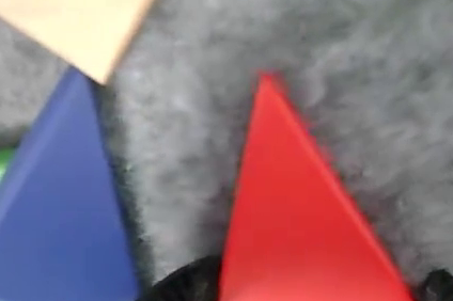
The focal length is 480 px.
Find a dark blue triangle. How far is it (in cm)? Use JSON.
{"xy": [52, 217], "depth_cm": 10.0}
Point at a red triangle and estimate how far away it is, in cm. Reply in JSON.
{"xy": [296, 269], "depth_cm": 11.3}
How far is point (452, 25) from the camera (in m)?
0.089
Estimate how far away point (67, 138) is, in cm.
9.7
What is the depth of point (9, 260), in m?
0.099
